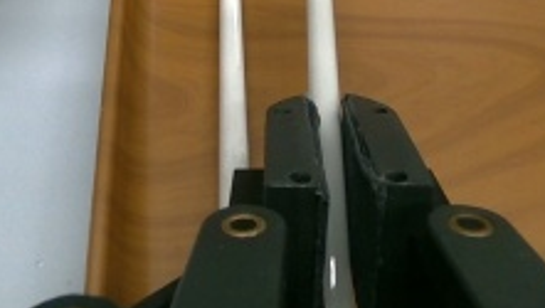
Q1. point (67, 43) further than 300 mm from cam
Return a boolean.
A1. False

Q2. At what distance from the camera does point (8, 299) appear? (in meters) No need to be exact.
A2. The camera is 0.10 m from point (8, 299).

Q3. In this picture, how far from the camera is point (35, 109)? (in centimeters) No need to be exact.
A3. About 12 cm from the camera.

